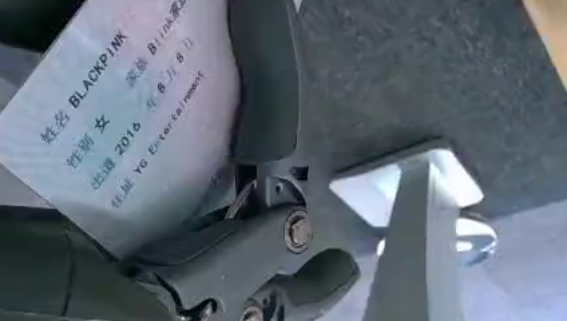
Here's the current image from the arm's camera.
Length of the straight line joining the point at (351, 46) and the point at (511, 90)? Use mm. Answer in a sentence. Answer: As the crow flies, the point at (351, 46) to the point at (511, 90) is 384 millimeters.
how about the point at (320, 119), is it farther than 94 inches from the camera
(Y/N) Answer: N
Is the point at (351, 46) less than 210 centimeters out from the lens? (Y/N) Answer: Y
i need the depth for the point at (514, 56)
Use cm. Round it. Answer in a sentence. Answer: The point at (514, 56) has a depth from the camera of 121 centimeters.
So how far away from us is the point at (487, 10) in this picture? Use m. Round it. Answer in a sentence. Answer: The distance from the camera to the point at (487, 10) is 1.12 meters.
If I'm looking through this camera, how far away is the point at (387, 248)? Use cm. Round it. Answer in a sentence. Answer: Looking through the camera, the point at (387, 248) is about 137 centimeters away.
